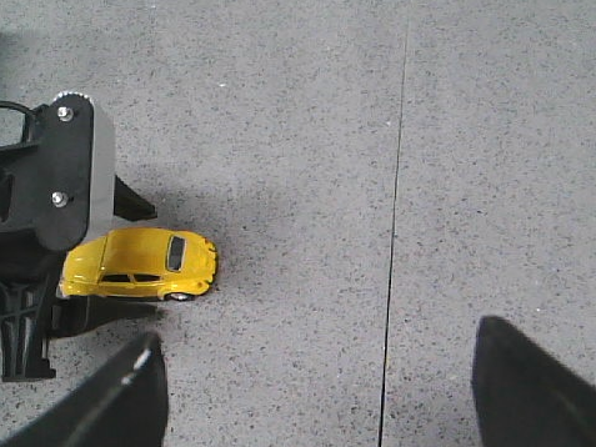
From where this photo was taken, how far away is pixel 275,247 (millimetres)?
443mm
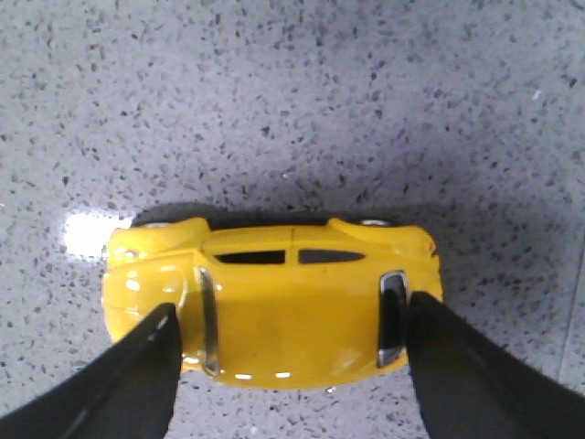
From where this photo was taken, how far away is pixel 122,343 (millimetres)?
92mm
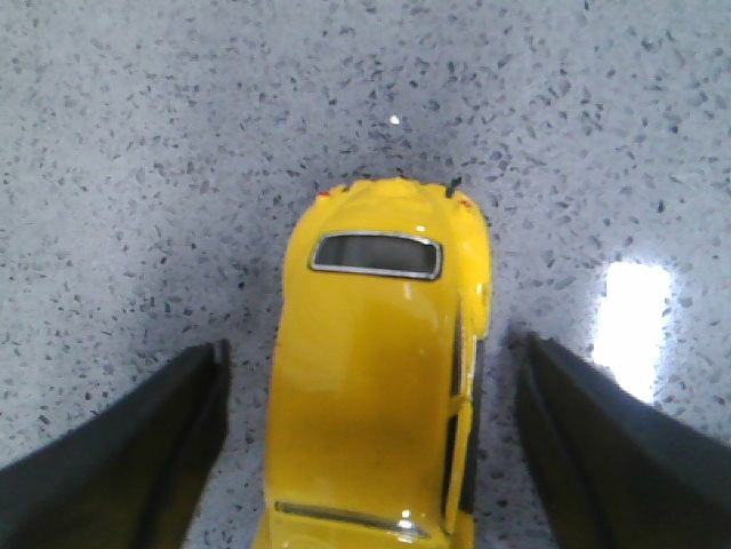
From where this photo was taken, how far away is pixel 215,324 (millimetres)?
149mm
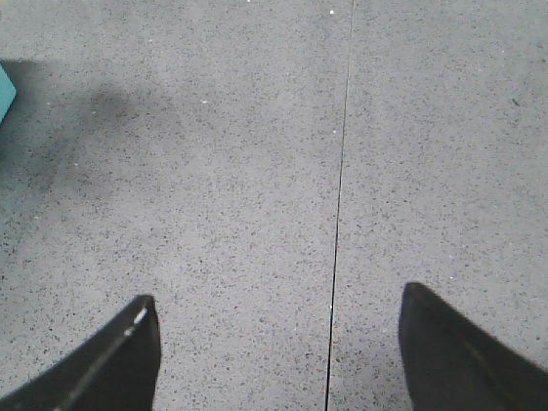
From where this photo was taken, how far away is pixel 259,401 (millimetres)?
367mm
